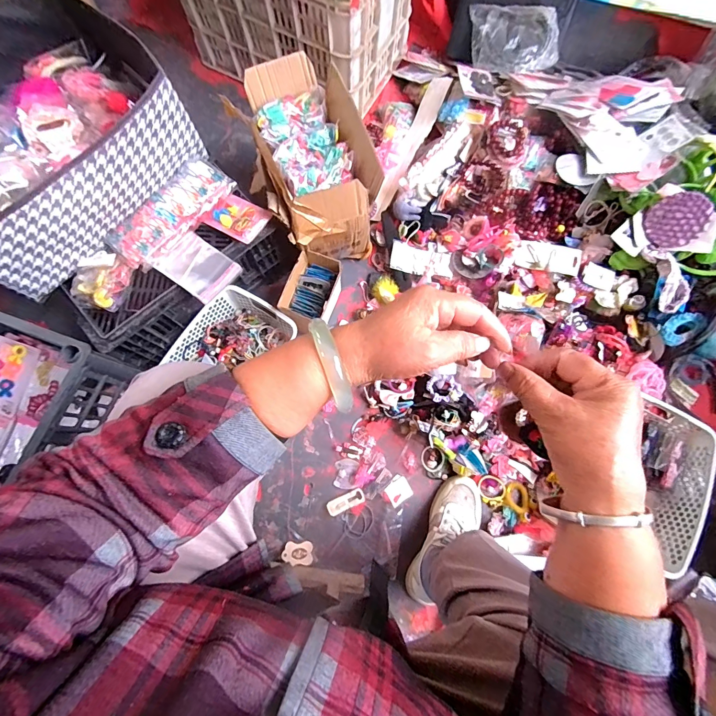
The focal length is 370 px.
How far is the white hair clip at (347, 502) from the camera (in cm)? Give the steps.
Opposite edges: (327, 511), (364, 493)
True span ≈ 8.2 cm
Apparent span = √((364 − 327)² + (511 − 493)²) = 41 px
Depth = focal length × true span / apparent span = 370 × 8.2 / 41 = 74.0 cm
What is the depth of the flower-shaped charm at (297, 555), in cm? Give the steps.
Opposite edges: (280, 554), (313, 554)
True span ≈ 6.4 cm
Apparent span = 313 − 280 = 33 px
Depth = focal length × true span / apparent span = 370 × 6.4 / 33 = 71.8 cm
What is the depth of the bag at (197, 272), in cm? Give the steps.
Opposite edges: (171, 247), (226, 286)
True span ≈ 12.3 cm
Apparent span = √((226 − 171)² + (286 − 247)²) = 67 px
Depth = focal length × true span / apparent span = 370 × 12.3 / 67 = 67.9 cm
